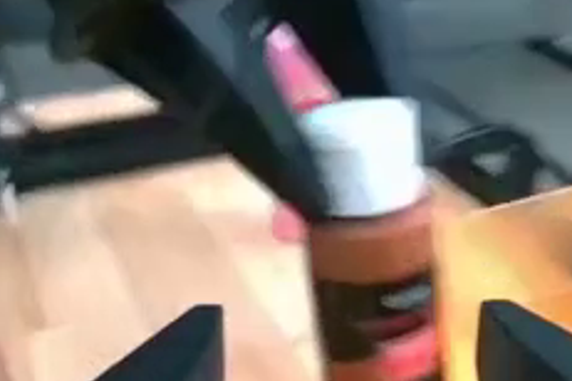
<question>The white cap at column 362, row 132 width? Round it.</question>
<answer>around 1 inch</answer>
<question>The brown bottle at column 367, row 246 to the white cap at column 362, row 132, how far? Round it.</question>
<answer>around 1 inch</answer>
